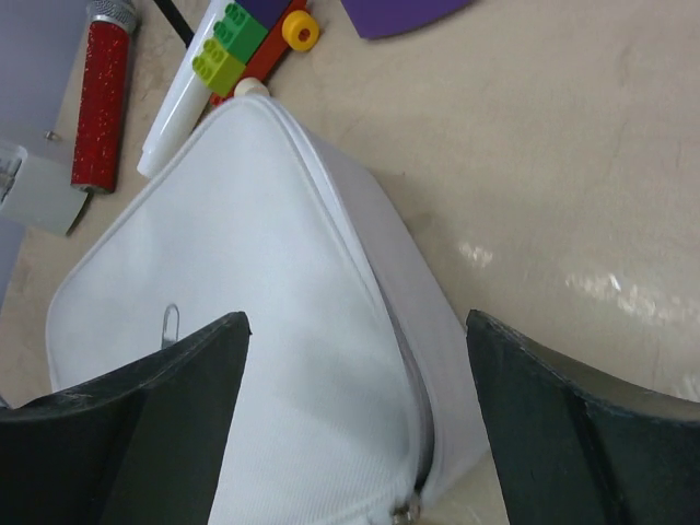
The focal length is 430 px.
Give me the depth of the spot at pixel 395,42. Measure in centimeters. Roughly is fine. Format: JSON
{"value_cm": 30}
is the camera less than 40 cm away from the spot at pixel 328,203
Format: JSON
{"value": true}
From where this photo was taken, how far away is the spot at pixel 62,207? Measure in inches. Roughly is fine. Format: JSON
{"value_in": 19}
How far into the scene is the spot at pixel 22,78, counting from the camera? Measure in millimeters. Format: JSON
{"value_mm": 581}
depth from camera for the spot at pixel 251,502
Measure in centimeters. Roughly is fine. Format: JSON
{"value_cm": 19}
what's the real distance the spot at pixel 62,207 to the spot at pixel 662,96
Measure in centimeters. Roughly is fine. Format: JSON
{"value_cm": 55}
